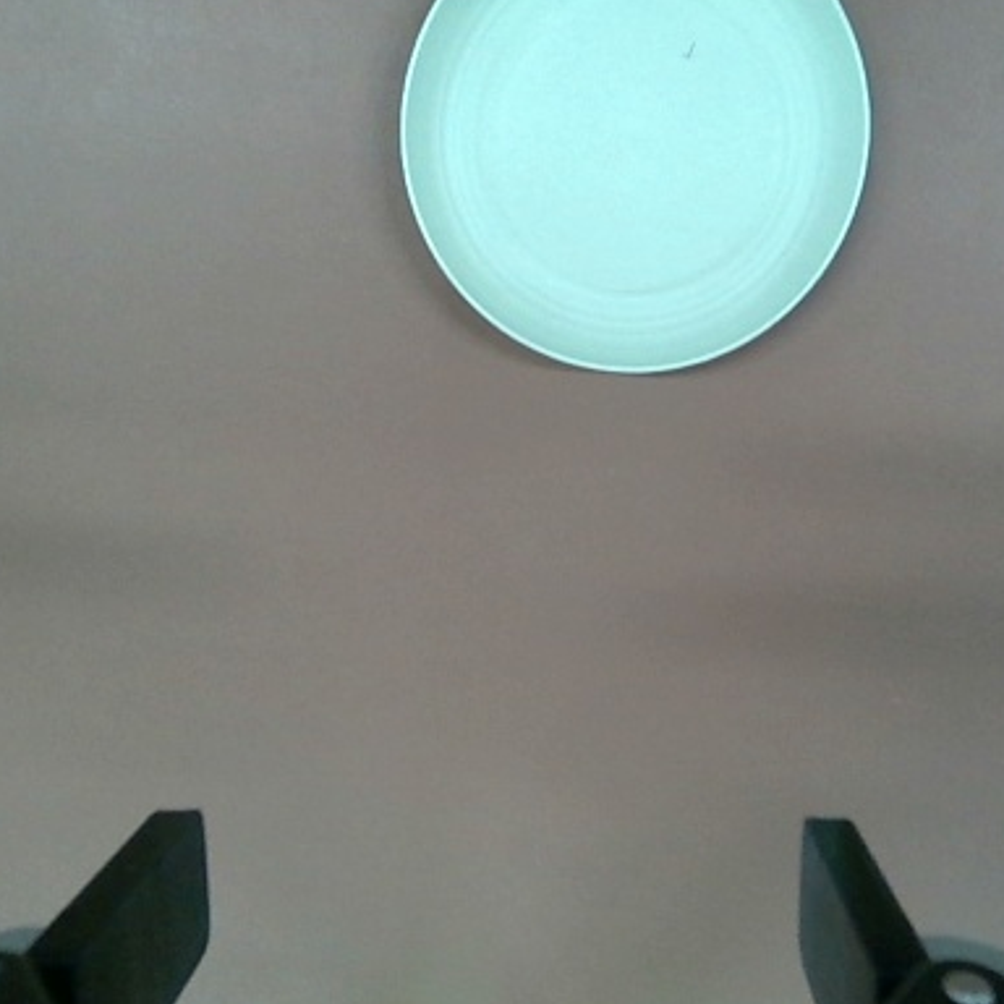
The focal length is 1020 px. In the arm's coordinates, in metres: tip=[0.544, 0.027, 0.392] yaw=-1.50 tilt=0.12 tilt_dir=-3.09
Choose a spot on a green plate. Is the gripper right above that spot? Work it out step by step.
Green plate: pixel (634, 126)
Going straight down, the gripper lands at: (553, 412)
Gap right in the image ~ 0.043 m
Gap up in the image ~ 0.145 m
Image right, in the arm's axes = (cos(yaw), sin(yaw)) = (cos(-1.50), sin(-1.50)) = (0.071, -0.997)
Image up, in the arm's axes = (-sin(yaw), cos(yaw)) = (0.997, 0.071)
Move = gap right * image right + gap up * image up = 0.043 * (0.071, -0.997) + 0.145 * (0.997, 0.071) = (0.148, -0.033) m
New position = tip + move = (0.544, 0.027) + (0.148, -0.033) = (0.692, -0.006) m
Distance to move = sqrt(0.148**2 + (-0.033)**2) = 0.152 m
Lined up (within 0.02 m)? 0.152 >= 0.02, so no
